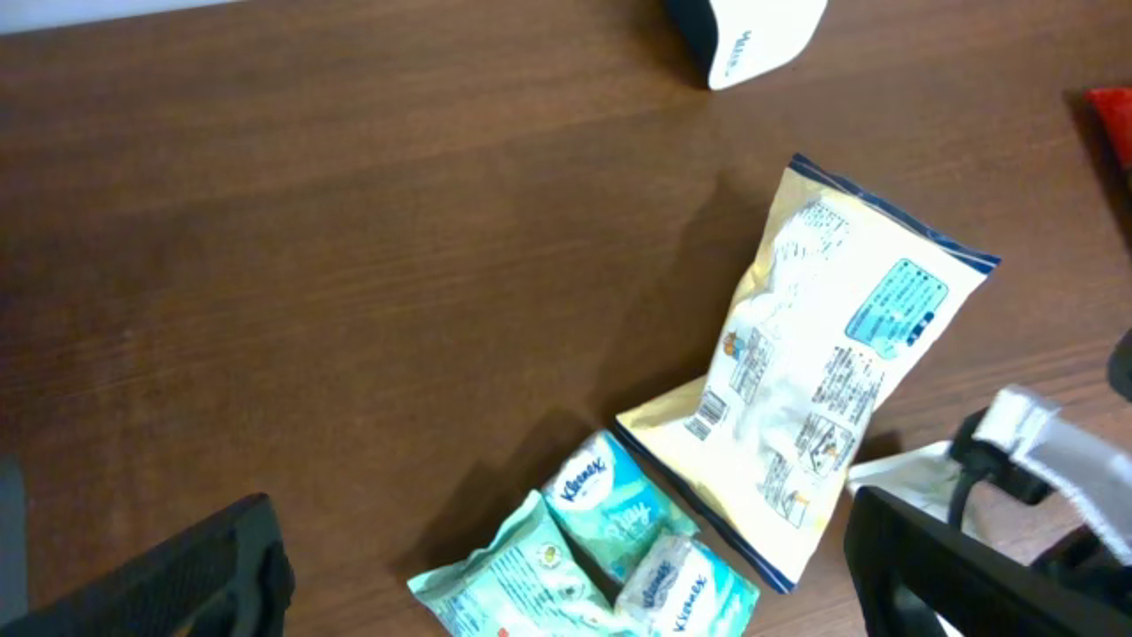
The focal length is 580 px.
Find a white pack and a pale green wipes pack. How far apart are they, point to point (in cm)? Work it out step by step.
White pack: at (858, 282), depth ≈ 33.6 cm
Pale green wipes pack: at (517, 591), depth ≈ 28.8 cm
Difference across the image ≈ 25.3 cm
Depth difference = 33.6 - 28.8 = 4.8 cm
Total distance = √(difference across the image² + depth difference²) = √(25.3² + 4.8²) = 25.8 cm
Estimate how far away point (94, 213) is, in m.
0.356
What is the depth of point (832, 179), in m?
0.339
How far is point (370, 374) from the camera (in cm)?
34.5
